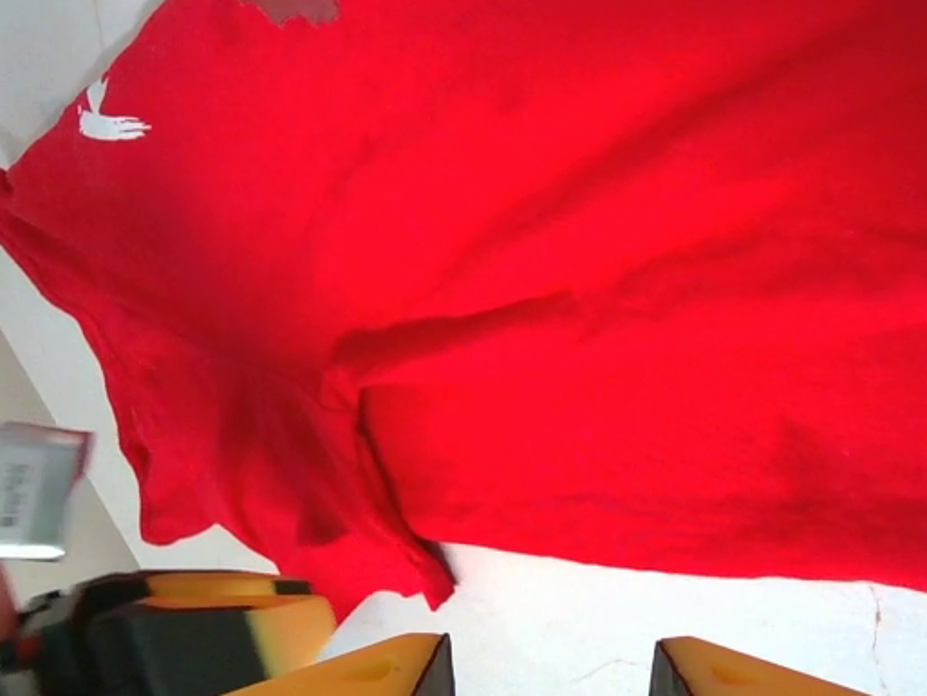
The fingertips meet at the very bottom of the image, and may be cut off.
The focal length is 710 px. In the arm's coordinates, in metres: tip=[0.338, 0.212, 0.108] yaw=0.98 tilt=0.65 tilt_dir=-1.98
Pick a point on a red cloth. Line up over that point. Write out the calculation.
Red cloth: at (729, 279)
Spot straight below the gripper: (802, 383)
Error right in the picture ≈ -0.021 m
Error up in the picture ≈ 0.019 m
Picture right, in the arm's axes = (cos(yaw), sin(yaw)) = (cos(0.98), sin(0.98)) = (0.557, 0.830)
Picture up, in the arm's axes = (-sin(yaw), cos(yaw)) = (-0.830, 0.557)
Move = error right × picture right + error up × picture up = -0.021 × (0.557, 0.830) + 0.019 × (-0.830, 0.557) = (-0.027, -0.007) m
Target = tip + move = (0.338, 0.212) + (-0.027, -0.007) = (0.311, 0.205) m
Length of the move = √((-0.027)² + (-0.007)²) = 0.028 m
Lined up before the move (within 0.02 m)? 0.028 ≥ 0.02, so no
